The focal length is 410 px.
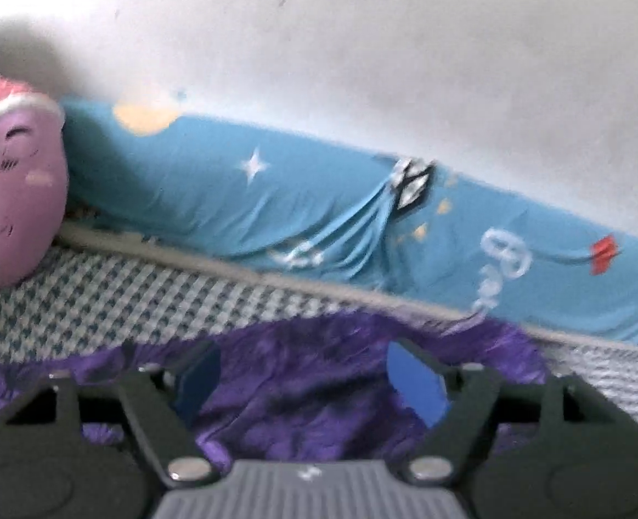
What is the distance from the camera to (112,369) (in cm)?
36.5

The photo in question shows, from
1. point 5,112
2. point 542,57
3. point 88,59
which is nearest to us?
point 5,112

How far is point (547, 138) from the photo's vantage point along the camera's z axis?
530 mm

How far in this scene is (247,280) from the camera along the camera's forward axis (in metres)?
0.527

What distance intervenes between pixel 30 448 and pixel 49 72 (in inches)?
28.74

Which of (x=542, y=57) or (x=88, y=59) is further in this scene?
(x=88, y=59)

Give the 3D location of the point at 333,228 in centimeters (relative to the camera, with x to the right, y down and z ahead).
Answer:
(1.9, -4.0, 52.7)

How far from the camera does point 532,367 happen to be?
43.9cm

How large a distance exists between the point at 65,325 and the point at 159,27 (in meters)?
0.436

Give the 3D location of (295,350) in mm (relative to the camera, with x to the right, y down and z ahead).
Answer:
(-25, 96, 426)

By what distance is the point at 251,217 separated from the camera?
531 mm

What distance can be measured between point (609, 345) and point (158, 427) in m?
0.703

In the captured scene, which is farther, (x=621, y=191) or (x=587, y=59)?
(x=621, y=191)

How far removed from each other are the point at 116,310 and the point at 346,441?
299 mm

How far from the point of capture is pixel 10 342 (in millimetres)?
358

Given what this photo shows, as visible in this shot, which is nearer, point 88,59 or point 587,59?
point 587,59

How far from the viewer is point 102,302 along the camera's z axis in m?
0.442

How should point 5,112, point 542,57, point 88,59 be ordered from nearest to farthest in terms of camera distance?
point 5,112 < point 542,57 < point 88,59

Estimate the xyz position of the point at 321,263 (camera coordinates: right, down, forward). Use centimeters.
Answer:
(0.3, 0.5, 54.1)

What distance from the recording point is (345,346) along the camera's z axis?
0.442m

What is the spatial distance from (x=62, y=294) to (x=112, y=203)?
165 millimetres

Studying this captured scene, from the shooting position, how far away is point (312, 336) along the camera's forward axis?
439 millimetres

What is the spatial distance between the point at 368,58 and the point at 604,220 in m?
0.481
